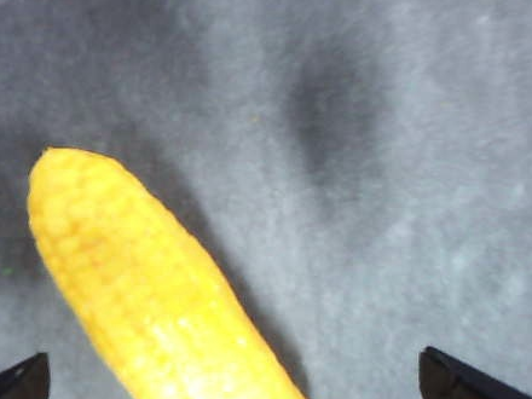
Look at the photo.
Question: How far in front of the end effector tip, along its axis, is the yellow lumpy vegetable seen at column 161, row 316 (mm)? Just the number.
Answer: 10

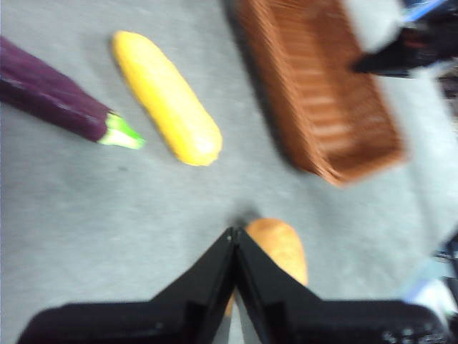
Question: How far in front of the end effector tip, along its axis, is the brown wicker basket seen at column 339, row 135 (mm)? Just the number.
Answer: 354

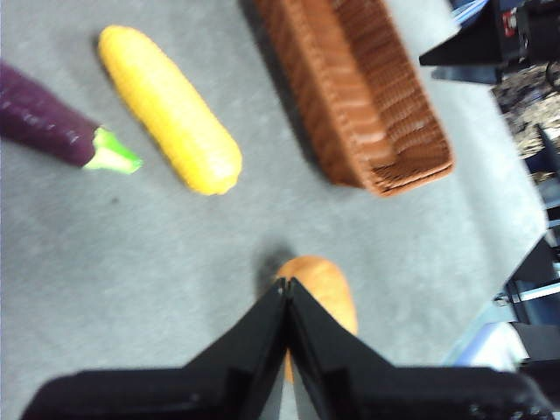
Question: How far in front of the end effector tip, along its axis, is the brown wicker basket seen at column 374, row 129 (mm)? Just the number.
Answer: 379

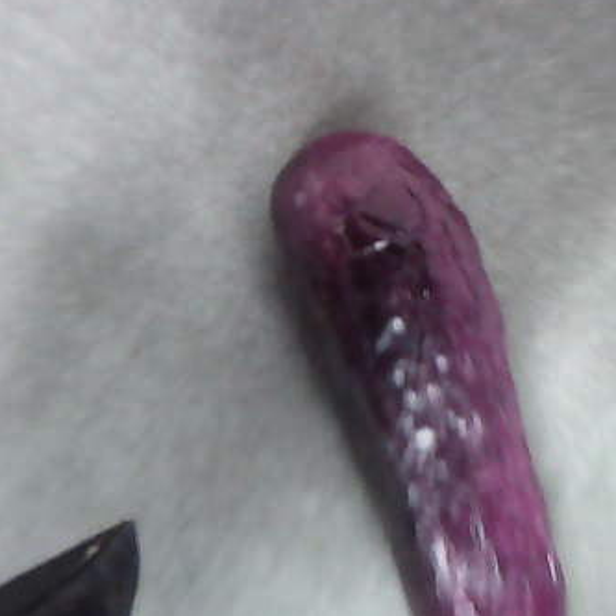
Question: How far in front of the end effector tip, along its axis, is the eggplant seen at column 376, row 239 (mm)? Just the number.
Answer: 50

